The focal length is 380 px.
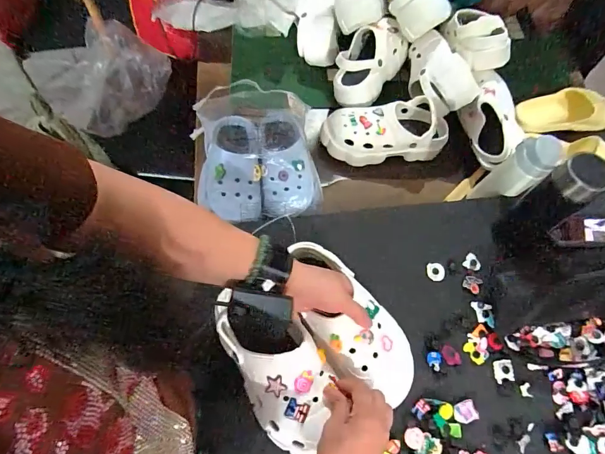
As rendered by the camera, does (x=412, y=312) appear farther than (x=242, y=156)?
No

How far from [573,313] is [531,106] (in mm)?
530

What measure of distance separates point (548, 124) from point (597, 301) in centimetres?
47.8

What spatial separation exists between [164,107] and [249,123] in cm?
53.5

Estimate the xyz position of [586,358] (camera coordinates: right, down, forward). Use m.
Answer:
(0.421, 0.195, 0.551)

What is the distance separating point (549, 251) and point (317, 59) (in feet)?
2.114

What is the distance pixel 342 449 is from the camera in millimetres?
389

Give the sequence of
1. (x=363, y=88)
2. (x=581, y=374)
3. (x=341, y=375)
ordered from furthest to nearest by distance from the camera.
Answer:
(x=363, y=88)
(x=581, y=374)
(x=341, y=375)

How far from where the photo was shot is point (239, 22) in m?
0.902

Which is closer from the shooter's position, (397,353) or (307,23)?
(397,353)

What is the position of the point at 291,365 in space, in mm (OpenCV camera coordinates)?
(-14, 170, 468)

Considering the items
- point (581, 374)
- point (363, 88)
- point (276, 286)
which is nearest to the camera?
point (276, 286)

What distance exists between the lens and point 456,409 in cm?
53.2

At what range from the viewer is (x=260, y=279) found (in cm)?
42.7

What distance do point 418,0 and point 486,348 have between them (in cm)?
67.9

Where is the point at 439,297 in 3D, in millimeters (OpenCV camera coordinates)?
(222, 114, 606)

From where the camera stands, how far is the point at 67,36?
46.67 inches

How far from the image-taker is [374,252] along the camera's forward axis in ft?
2.117

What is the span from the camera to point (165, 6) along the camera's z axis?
0.930 m

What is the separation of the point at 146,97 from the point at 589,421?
4.119ft

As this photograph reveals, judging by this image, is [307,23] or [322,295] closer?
[322,295]

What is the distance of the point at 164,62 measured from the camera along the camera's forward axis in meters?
1.118

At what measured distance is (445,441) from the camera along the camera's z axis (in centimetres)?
51.6
